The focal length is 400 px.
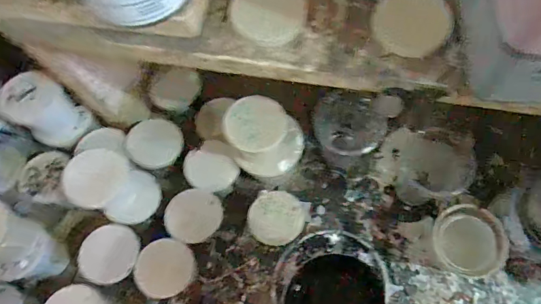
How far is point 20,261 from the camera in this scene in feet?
1.670

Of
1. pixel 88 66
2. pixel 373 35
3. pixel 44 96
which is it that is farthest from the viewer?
pixel 44 96

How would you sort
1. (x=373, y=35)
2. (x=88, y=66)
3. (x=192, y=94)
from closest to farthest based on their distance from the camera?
(x=373, y=35), (x=88, y=66), (x=192, y=94)

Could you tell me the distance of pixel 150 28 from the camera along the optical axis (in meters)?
0.370

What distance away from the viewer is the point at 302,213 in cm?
54.1

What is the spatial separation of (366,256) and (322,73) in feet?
0.937

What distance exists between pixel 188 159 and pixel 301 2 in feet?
0.865

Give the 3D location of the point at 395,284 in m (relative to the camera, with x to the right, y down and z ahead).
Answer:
(0.179, 0.189, 0.547)

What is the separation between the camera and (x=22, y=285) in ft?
1.688

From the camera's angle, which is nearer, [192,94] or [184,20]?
[184,20]

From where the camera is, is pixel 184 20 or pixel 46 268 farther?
pixel 46 268

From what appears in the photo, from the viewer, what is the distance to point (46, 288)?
1.780ft

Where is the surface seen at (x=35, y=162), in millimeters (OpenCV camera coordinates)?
(-316, 16, 582)

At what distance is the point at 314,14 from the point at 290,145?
199 mm

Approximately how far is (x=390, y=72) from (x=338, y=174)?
27.2cm

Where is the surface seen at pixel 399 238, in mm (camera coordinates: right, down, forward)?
(195, 130, 577)

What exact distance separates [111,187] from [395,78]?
14.16 inches

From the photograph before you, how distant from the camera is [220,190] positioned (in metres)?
0.555

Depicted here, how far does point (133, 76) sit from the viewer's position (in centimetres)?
56.6

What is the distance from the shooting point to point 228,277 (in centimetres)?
57.4

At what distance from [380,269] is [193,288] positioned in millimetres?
259

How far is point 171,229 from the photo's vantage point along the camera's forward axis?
20.68 inches
